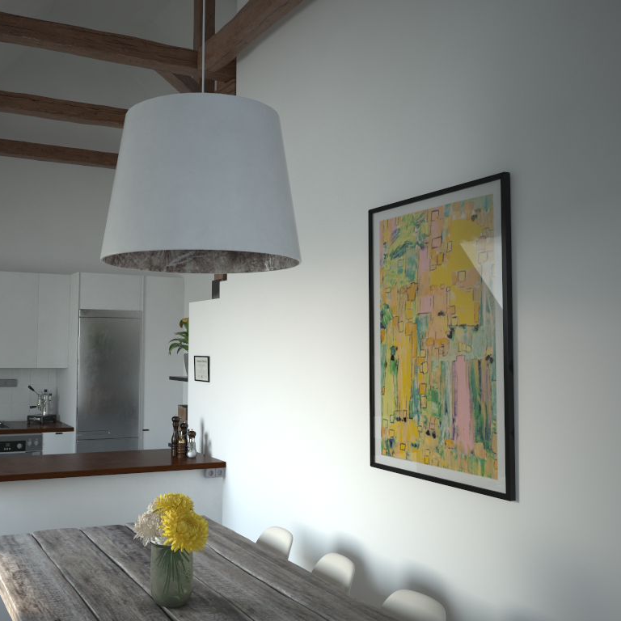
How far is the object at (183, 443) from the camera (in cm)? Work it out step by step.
Edges: (183, 425), (182, 457)
Actual size ≈ 22.4 cm
Apparent size = √((183 - 182)² + (457 - 425)²) = 32 px
Focal length ≈ 720 px
Depth = focal length · actual size / apparent size = 720 · 22.4 / 32 = 504.0 cm
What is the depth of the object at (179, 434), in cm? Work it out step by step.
Edges: (179, 417), (177, 457)
Actual size ≈ 28.0 cm
Apparent size = √((179 - 177)² + (457 - 417)²) = 40 px
Depth = focal length · actual size / apparent size = 720 · 28.0 / 40 = 504.0 cm
